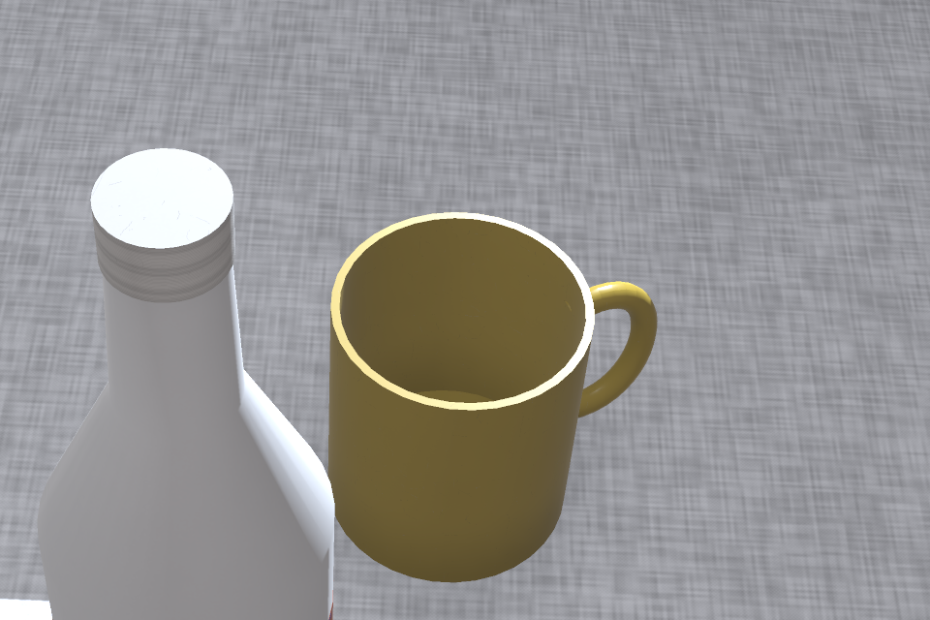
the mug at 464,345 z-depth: 73 centimeters
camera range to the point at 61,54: 88 centimeters
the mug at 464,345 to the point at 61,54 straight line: 27 centimeters
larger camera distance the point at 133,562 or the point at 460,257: the point at 460,257
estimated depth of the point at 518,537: 69 centimeters
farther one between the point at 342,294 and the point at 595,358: the point at 595,358
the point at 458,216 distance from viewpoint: 68 centimeters
